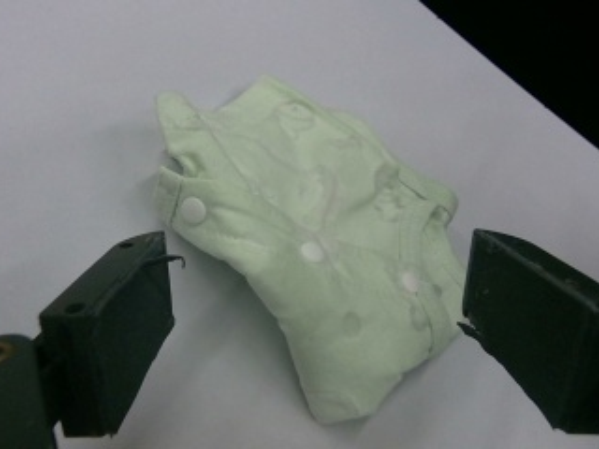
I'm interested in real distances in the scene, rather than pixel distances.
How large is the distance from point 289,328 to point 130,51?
0.168m

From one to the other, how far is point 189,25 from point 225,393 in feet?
0.676

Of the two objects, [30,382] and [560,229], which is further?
[560,229]

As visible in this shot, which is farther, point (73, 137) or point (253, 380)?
point (73, 137)

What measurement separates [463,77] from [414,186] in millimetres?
181

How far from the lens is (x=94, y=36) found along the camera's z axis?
0.671ft

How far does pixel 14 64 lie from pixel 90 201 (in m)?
0.079

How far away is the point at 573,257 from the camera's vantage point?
0.270 m

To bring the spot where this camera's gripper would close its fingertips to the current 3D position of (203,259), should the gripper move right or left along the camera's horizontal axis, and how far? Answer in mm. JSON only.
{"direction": "left", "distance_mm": 45}

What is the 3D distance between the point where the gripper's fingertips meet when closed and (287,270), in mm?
28

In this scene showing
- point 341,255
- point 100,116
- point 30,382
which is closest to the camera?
point 30,382

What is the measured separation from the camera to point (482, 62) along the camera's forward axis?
14.60 inches

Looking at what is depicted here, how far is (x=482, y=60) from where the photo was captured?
1.227 ft

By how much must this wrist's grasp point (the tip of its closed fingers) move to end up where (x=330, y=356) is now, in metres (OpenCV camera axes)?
(0.004, 0.037, 0.023)

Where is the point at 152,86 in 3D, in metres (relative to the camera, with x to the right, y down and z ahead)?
(-0.074, -0.069, 0.202)

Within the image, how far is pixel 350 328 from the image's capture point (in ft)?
0.463

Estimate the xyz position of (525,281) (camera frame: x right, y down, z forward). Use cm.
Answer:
(3.9, 1.0, 7.0)

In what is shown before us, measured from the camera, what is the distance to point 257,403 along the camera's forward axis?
0.145m

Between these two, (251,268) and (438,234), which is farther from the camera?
(438,234)

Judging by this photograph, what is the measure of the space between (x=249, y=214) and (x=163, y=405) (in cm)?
7.0

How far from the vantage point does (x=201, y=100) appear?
210 millimetres

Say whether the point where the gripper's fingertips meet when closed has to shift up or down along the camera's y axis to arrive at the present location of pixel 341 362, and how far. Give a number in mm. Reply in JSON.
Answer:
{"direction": "down", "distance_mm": 39}

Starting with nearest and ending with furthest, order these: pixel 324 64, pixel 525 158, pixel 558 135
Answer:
1. pixel 324 64
2. pixel 525 158
3. pixel 558 135

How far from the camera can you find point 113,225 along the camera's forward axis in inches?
6.19

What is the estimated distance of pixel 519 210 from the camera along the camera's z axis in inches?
10.75

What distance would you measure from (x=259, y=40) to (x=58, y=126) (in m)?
0.139

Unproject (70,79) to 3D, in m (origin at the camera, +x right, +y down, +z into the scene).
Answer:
(-0.107, -0.067, 0.184)
